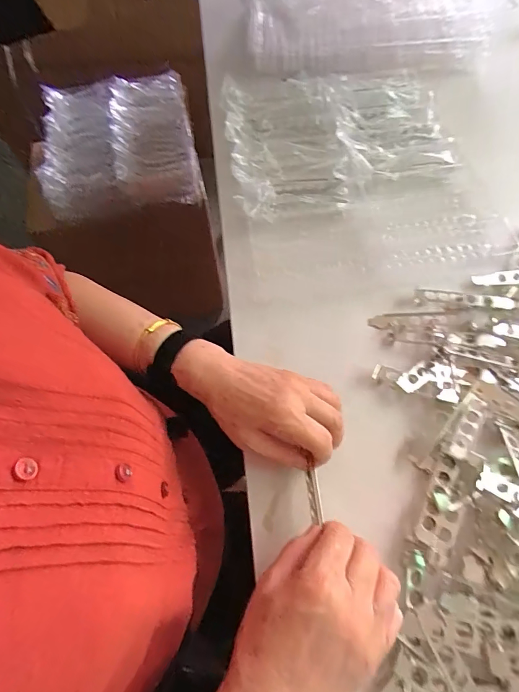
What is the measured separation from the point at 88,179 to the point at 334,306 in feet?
2.184

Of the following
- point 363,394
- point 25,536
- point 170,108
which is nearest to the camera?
point 25,536

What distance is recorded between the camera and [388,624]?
0.275 metres

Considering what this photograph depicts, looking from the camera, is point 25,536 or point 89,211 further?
point 89,211

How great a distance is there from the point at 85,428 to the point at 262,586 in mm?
174

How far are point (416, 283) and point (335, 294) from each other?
0.347 ft

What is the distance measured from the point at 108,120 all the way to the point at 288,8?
49.9 centimetres

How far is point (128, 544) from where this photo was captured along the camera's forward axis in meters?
0.242

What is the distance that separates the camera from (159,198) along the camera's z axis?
2.859 feet

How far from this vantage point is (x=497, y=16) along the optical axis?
2.362 ft

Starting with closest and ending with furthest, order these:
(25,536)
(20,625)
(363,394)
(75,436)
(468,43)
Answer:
(20,625) < (25,536) < (75,436) < (363,394) < (468,43)

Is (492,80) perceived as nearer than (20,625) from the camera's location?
No

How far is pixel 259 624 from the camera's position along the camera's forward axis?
0.266m

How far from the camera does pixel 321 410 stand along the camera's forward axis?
1.190ft

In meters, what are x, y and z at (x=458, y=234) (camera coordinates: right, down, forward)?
(0.270, -0.151, 0.534)

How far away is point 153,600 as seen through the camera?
25.9 centimetres

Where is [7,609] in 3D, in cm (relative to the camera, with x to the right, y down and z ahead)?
(-11.5, 12.0, 17.9)

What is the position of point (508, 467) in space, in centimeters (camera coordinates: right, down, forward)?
(24.5, 12.0, 38.7)

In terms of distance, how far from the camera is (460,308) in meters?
0.479

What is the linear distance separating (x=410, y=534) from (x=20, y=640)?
309 mm

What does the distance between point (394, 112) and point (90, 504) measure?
68.8 centimetres

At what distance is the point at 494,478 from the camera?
0.355 metres
